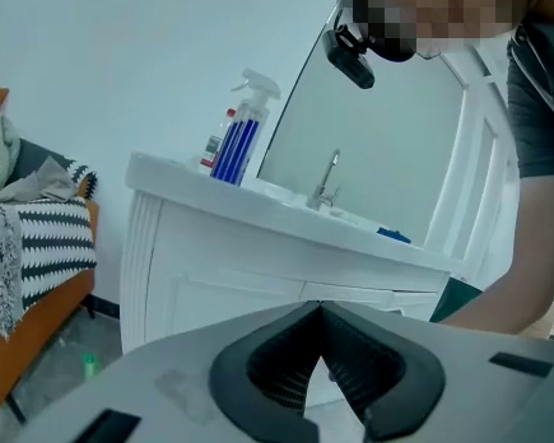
Depth estimate for pixel x=406, y=121, please. No need to be exact. Answer in a sentence. The distance between the camera and pixel x=406, y=121 comes out to 42 inches.
What is the direct line distance between pixel x=163, y=200 and pixel x=406, y=121? No need to be exact. Answer in a sentence. A string stretched from pixel x=163, y=200 to pixel x=406, y=121 would measure 60 inches.
Which is at less depth: pixel x=152, y=194 or pixel x=456, y=65? Answer in a sentence. Checking pixel x=152, y=194 against pixel x=456, y=65, the one with less depth is pixel x=152, y=194.
Report the depth difference of pixel x=485, y=158 with respect to pixel x=163, y=200. No need to be exact. Answer in a sentence. From the viewpoint, pixel x=485, y=158 is farther than pixel x=163, y=200 by approximately 47 inches.
Estimate depth: pixel x=399, y=167. No need to be exact. Answer in a sentence. From where the picture was taken, pixel x=399, y=167 is about 45 inches away.
How far does the camera sit from pixel x=148, y=223? No need to be exact. Answer in a sentence. In this image, the depth of pixel x=148, y=223 is roughly 11 inches.
